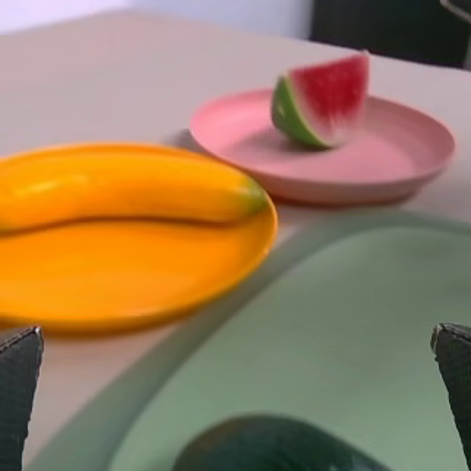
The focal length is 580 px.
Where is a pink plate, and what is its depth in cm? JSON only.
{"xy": [402, 147], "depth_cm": 43.4}
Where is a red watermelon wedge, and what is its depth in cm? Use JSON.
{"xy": [319, 101], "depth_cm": 42.2}
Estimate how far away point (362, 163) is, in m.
0.411
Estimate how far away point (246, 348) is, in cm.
24.3
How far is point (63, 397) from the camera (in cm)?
22.1
